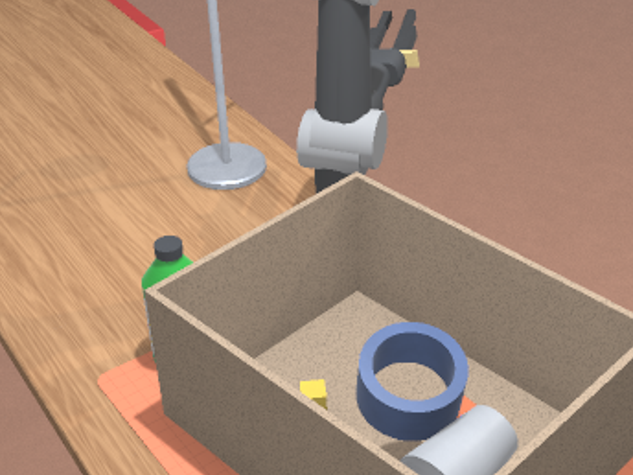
Q: How far does the spot at pixel (207,286) lie from the point of view of this shot? Tell me briefly.
A: Somewhere near 42.1 inches.
Q: Determine whether the spot at pixel (477,212) is positioned at a distance of less than 200 inches from the camera. Return a boolean.
A: true
Q: closer one? the cup @ (464,453) / the spot at pixel (400,304)
Answer in a sentence.
A: It's the cup @ (464,453).
Q: Please compare the spot at pixel (534,231) and the spot at pixel (525,413) and say which is nearer to the camera. Tell me briefly.
A: Should be the spot at pixel (525,413).
Q: For this image, determine the depth of the spot at pixel (332,205). Answer in a sentence.
A: Its depth is about 45.8 inches.
